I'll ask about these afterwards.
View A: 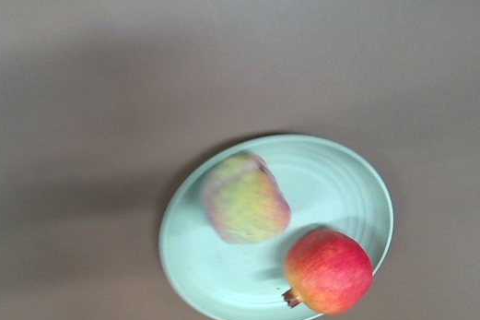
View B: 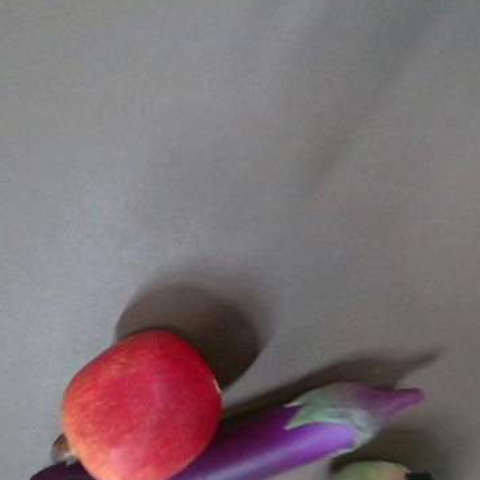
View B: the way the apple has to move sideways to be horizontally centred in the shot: right.
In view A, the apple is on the right.
